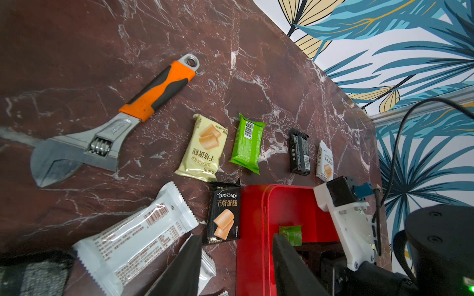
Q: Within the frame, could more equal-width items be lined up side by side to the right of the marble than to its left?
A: yes
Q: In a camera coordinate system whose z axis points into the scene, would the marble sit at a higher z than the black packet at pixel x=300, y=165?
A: no
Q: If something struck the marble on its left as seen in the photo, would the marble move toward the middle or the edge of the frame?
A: the middle
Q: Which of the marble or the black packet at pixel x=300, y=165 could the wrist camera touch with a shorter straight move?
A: the marble
